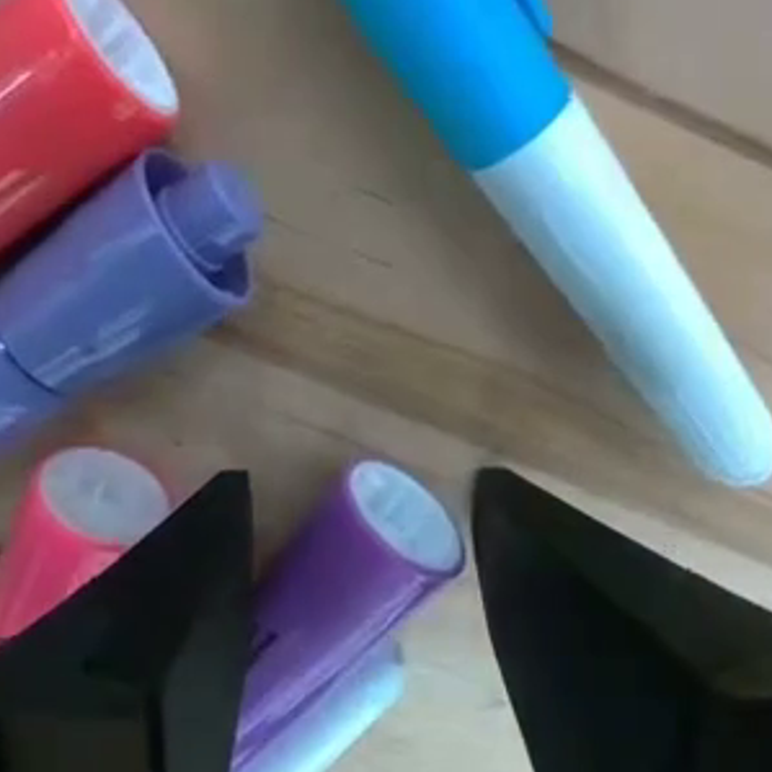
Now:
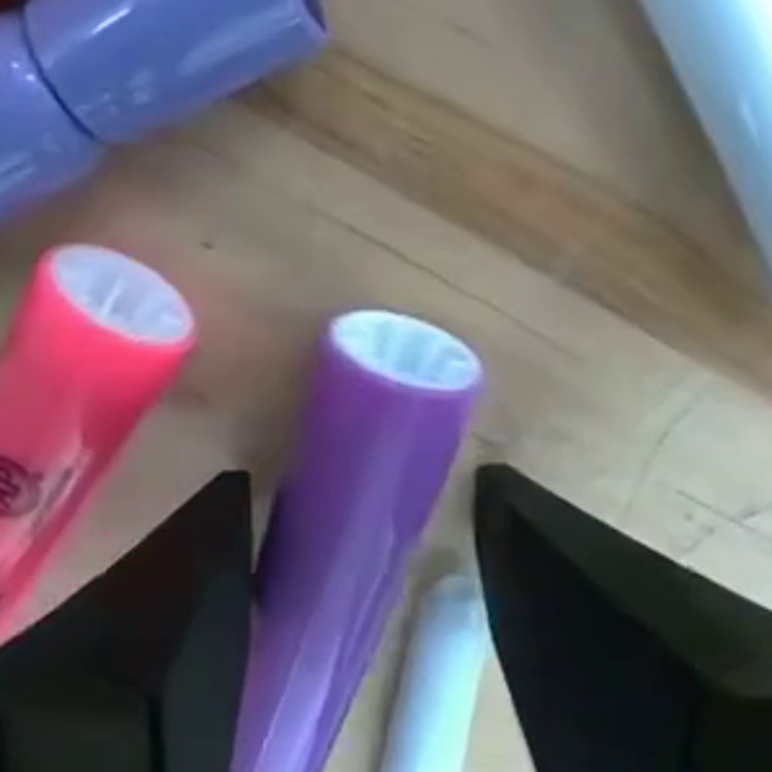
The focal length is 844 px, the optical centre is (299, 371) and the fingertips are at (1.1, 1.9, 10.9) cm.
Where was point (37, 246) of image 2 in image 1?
[33, 457]
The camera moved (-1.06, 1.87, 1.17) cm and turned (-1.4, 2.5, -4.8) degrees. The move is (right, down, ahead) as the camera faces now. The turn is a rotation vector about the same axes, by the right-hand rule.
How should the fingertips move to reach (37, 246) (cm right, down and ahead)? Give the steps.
In image 1: (33, 457)
Lens distortion: small
With the camera's turn undone = (33, 457) rotated by (1.4, -2.5, 4.8) degrees = (-13, 413)
Disparity in y = 413 - 246 = 167 px
Pixels from centre = 413 - 371 = 42 px
Depth = (focal length × move down - pixels from centre × move ahead) / disparity = (844 × 1.87 - 42 × 1.17) / 167 = (1578.28 - 49.14) / 167 = 1529.14 / 167 = 9.2 cm
Right of the camera = (x - centre x) × depth / focal length = (37 - 299) × 9.2 / 844 = -2.9 cm
Down from the camera = (y - centre y) × depth / focal length = (246 - 371) × 9.2 / 844 = -1.4 cm
From the fingertips = (right, down, depth) - fingertips = (-2.9, -1.4, 9.2) - (1.1, 1.9, 10.9) = (-4.0, -3.3, -1.7) cm
Between the fingers? no
